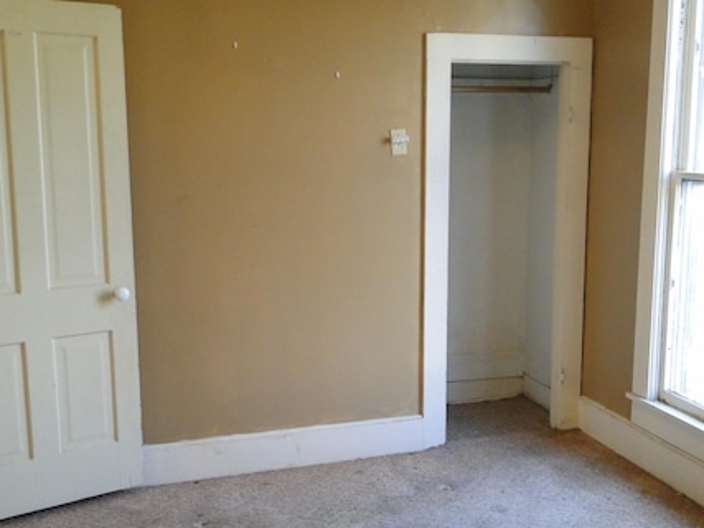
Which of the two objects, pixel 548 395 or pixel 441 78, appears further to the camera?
pixel 548 395

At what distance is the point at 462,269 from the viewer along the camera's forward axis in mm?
4471

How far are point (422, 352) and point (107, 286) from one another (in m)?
1.49

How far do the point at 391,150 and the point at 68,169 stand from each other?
139 cm

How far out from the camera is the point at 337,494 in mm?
3395

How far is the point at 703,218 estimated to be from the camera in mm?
3192

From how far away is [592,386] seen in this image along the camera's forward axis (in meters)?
3.95

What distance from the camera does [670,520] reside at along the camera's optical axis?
120 inches

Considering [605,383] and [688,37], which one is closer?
[688,37]

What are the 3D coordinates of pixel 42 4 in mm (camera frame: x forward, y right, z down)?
(3018, -1167, -980)

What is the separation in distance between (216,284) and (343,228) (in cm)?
63

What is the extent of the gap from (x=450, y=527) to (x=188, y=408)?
1.27 meters

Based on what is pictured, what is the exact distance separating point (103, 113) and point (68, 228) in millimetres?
476

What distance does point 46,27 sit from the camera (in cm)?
303

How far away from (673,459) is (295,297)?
181 centimetres

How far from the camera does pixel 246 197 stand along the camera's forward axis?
137 inches

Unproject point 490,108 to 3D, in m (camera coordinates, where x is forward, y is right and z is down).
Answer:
(4.36, 0.78, -0.88)

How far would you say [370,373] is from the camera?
12.3ft

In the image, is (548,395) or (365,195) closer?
(365,195)

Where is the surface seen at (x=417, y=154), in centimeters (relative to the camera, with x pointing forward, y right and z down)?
(366, 31, -51)

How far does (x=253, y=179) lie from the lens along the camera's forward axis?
3.48m
